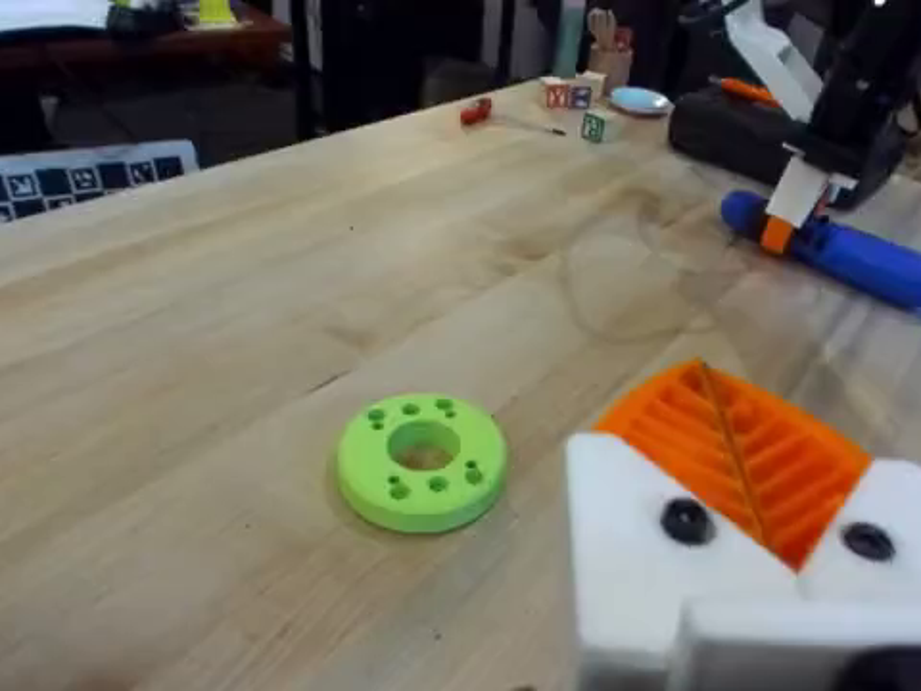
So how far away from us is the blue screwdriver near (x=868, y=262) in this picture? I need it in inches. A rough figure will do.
around 23 in

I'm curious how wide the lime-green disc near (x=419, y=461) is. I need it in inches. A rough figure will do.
around 3 in

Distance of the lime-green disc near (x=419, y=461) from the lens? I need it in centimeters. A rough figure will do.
around 38 cm

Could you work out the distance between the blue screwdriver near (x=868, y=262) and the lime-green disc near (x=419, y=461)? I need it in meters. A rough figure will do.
around 0.43 m

